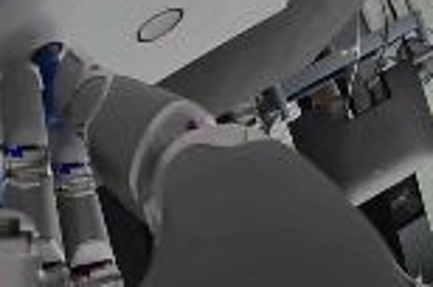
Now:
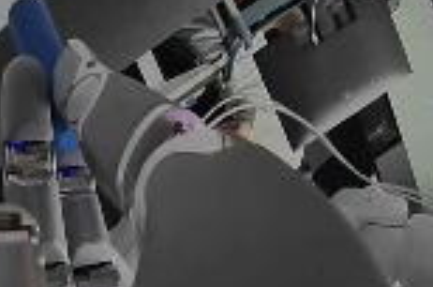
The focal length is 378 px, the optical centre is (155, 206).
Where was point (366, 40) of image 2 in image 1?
[400, 119]
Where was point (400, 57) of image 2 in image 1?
[432, 137]
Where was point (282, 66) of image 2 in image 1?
[316, 138]
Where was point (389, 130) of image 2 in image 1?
[412, 200]
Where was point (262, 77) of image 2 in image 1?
[296, 148]
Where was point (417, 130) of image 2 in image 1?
out of view
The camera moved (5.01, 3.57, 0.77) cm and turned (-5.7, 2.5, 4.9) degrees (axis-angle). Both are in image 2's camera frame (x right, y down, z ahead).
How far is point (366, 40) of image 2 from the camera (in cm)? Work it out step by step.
Match in image 1: (400, 119)
Lens distortion: too large to triangulate
Depth ≈ 127.9 cm
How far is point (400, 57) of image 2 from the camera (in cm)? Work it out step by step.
Match in image 1: (432, 137)
Lens distortion: too large to triangulate
Depth ≈ 124.7 cm
